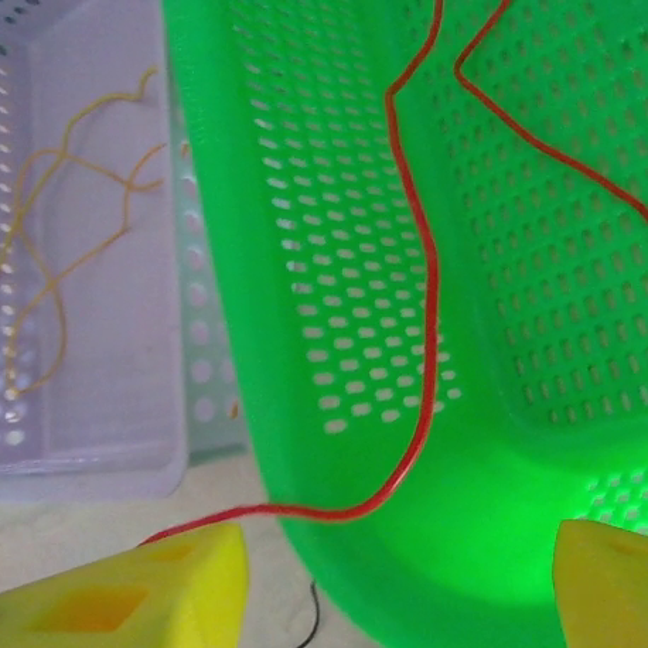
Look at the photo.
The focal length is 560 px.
I need the approach-axis distance from the fingertips to the green basket at pixel x=637, y=385. [centimetres] Answer: Approx. 9.7 cm.
From the fingertips, how far forward (along the gripper axis) is the white basket at pixel x=99, y=432? [centimetres] Answer: About 22.5 cm along the axis.
What is the lateral distance, with direction, from the gripper tips to the white basket at pixel x=99, y=432? [centimetres] Answer: It's 18.9 cm left.
Relative to my gripper, is the green basket at pixel x=637, y=385 on the left or the right? Answer: Right, no doubt.
